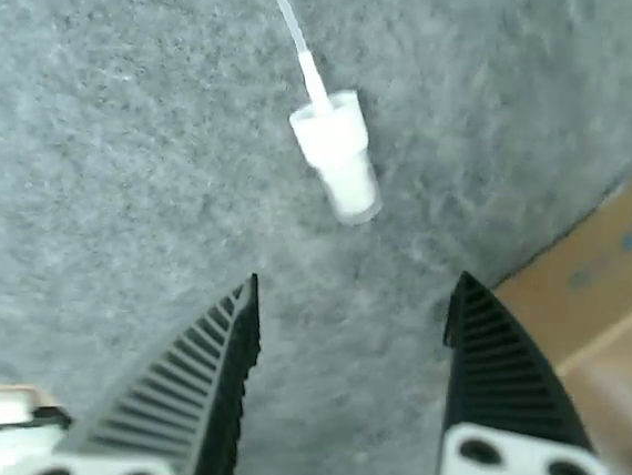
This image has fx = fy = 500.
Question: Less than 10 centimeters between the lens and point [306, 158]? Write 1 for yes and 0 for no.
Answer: 0

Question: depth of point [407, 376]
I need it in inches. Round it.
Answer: 8 inches

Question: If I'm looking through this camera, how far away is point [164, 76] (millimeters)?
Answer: 159 millimeters

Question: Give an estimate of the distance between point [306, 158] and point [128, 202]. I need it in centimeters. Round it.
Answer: 7 centimeters

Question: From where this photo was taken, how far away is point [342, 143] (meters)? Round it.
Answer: 0.16 meters

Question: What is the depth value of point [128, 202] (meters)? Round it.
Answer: 0.18 meters

